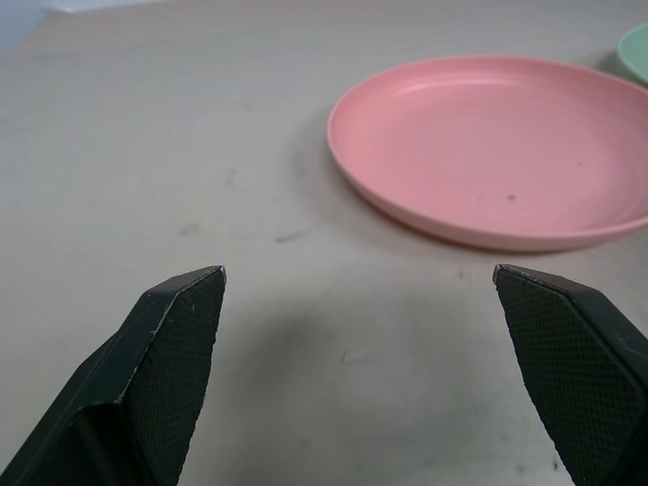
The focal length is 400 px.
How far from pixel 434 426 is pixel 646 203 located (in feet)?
0.51

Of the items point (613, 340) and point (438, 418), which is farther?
point (438, 418)

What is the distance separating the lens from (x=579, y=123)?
24.8cm

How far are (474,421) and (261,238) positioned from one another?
13.0 cm

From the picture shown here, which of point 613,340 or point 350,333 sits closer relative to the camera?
point 613,340

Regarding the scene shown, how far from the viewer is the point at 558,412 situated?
7.6 cm

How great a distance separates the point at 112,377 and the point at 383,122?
241mm

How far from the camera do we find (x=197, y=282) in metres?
0.09

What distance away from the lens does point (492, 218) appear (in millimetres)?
198

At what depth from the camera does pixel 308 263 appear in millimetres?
191

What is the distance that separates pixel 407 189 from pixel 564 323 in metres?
0.15

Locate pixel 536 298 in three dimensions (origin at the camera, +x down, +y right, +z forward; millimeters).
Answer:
(11, 45, 84)

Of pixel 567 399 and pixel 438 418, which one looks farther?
pixel 438 418

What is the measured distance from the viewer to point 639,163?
8.38 inches

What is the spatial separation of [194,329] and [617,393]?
0.08m

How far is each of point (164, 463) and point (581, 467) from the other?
2.85 inches

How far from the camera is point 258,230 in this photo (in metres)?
0.21

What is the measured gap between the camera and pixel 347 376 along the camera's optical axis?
0.14 m

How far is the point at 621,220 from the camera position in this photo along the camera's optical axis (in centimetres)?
18.5

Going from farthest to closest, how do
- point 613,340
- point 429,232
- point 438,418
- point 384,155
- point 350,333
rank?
point 384,155, point 429,232, point 350,333, point 438,418, point 613,340

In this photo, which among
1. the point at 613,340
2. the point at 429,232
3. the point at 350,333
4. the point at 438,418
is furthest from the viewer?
the point at 429,232

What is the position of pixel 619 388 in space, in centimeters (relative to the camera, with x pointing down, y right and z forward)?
(2.2, 4.5, 6.0)

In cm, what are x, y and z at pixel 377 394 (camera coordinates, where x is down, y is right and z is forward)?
(5.2, 1.8, 13.8)
